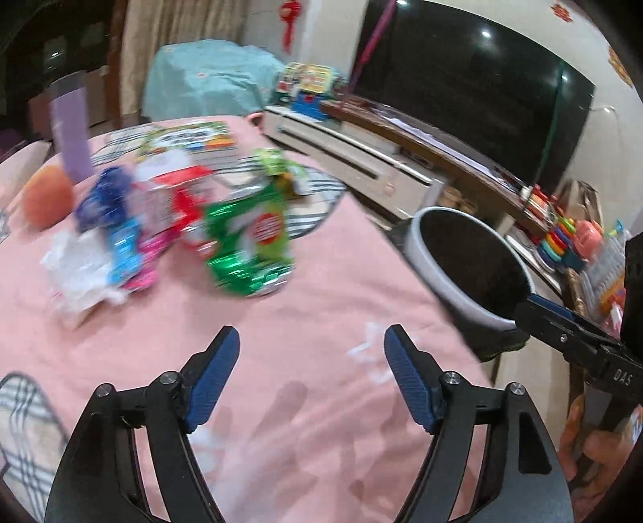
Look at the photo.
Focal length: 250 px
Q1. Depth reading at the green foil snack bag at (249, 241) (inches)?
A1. 7.3

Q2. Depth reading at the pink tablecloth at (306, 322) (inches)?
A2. 7.4

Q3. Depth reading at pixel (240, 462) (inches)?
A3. 4.3

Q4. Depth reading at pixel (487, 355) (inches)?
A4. 8.3

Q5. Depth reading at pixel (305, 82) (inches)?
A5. 48.5

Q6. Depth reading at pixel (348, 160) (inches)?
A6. 46.1

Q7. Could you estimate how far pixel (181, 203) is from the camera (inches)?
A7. 7.8

